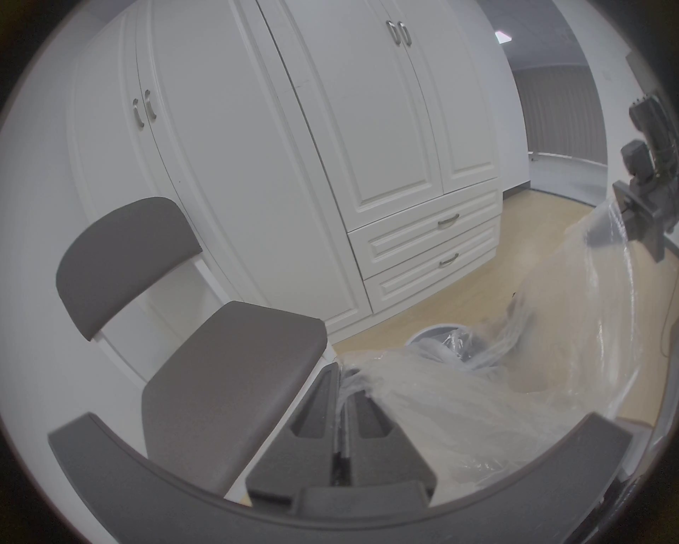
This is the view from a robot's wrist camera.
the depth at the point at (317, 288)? 62.1 centimeters.
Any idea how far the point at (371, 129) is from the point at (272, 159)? 29.2 centimeters.
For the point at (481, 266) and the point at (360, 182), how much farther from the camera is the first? 32.8 centimeters.
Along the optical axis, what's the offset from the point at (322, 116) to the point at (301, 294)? 22.2 centimeters.
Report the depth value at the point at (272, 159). 41.5 centimeters.
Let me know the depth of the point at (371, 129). 43.8 centimeters.
